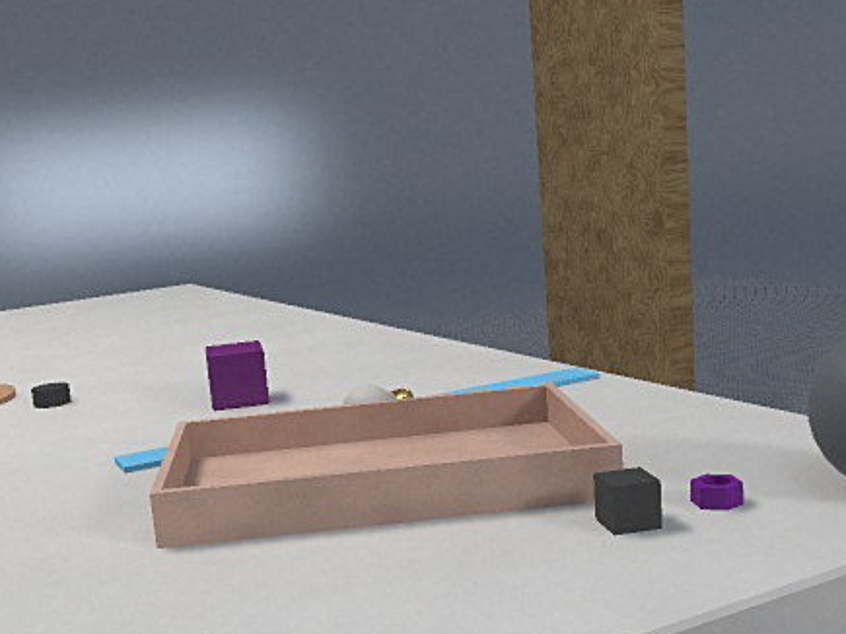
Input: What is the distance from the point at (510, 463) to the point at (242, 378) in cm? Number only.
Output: 24.9
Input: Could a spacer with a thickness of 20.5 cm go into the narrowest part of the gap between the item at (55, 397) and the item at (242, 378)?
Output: No.
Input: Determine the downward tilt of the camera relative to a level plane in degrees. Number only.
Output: 9
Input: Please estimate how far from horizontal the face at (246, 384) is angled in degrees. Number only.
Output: 90
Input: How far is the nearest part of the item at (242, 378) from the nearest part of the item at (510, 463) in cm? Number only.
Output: 10.9
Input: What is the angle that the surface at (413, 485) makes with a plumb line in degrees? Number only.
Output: 0
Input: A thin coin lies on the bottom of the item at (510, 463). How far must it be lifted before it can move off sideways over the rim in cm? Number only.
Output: 1.7
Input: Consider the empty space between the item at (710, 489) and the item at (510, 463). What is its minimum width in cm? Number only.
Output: 2.4
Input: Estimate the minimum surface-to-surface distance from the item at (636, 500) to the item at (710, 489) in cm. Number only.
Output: 2.0
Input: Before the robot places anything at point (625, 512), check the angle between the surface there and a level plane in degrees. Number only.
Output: 90
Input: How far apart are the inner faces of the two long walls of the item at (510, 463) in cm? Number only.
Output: 10.5
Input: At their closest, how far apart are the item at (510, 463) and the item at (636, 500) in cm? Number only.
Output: 1.7
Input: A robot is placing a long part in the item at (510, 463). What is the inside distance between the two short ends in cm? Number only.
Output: 16.9
